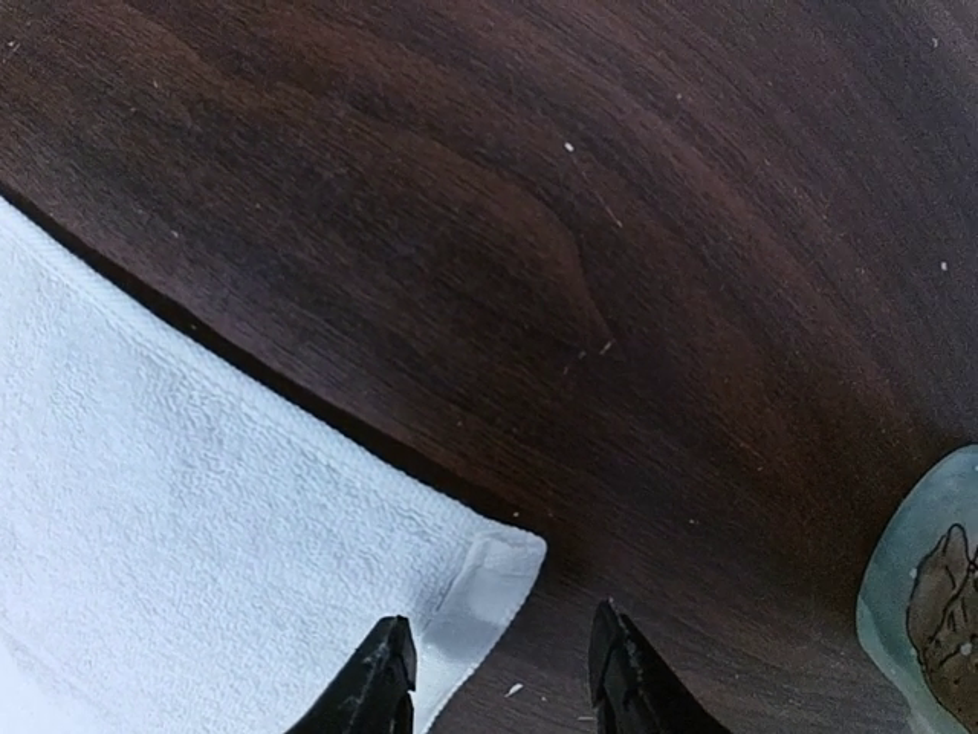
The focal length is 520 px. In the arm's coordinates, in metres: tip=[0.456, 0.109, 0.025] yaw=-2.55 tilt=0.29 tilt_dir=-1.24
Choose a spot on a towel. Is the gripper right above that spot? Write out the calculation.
Towel: pixel (205, 549)
Where the gripper would land: (500, 611)
Error right in the image ~ -0.065 m
Error up in the image ~ 0.015 m
Image right, in the arm's axes = (cos(yaw), sin(yaw)) = (cos(-2.55), sin(-2.55)) = (-0.830, -0.558)
Image up, in the arm's axes = (-sin(yaw), cos(yaw)) = (0.558, -0.830)
Move = error right * image right + error up * image up = -0.065 * (-0.830, -0.558) + 0.015 * (0.558, -0.830) = (0.062, 0.024) m
Goal = tip + move = (0.456, 0.109) + (0.062, 0.024) = (0.518, 0.133) m
Distance to move = sqrt(0.062**2 + 0.024**2) = 0.066 m
Lined up (within 0.02 m)? 0.066 >= 0.02, so no
